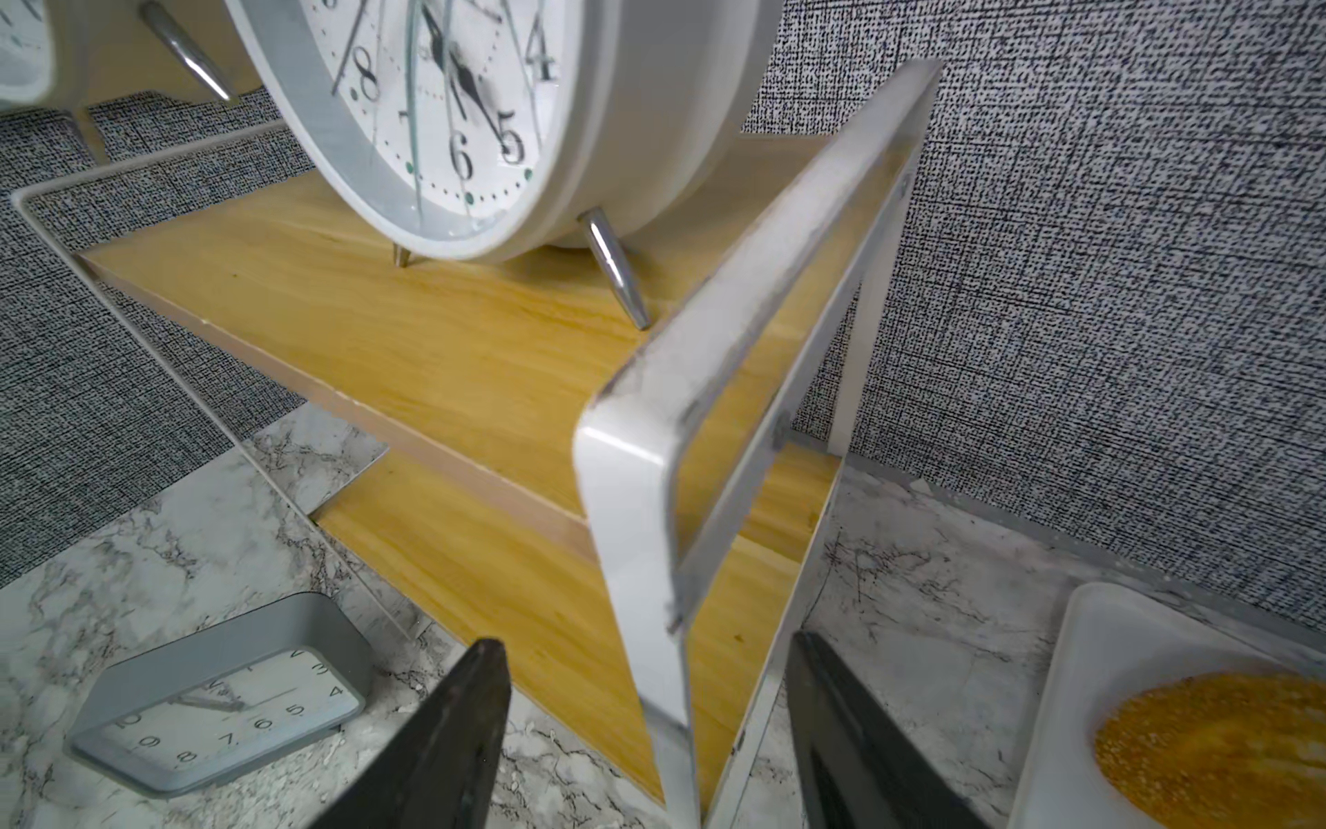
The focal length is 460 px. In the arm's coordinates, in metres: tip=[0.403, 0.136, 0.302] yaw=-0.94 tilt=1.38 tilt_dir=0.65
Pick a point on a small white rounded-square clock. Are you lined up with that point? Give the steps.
Small white rounded-square clock: at (214, 703)
Going straight down, the gripper lands at: (649, 666)
Offset right in the image ≈ -0.319 m
Offset up in the image ≈ 0.087 m (as if seen from straight overhead; perspective puts the point's pixel below the landing spot)
Image right, in the arm's axes = (cos(yaw), sin(yaw)) = (cos(-0.94), sin(-0.94)) = (0.590, -0.808)
Image up, in the arm's axes = (-sin(yaw), cos(yaw)) = (0.808, 0.590)
Move = offset right * image right + offset up * image up = -0.319 * (0.590, -0.808) + 0.087 * (0.808, 0.590) = (-0.118, 0.309) m
New position = tip + move = (0.403, 0.136) + (-0.118, 0.309) = (0.285, 0.445) m
Distance to move = sqrt((-0.118)^2 + 0.309^2) = 0.331 m
Lined up (within 0.02 m)? 0.331 >= 0.02, so no
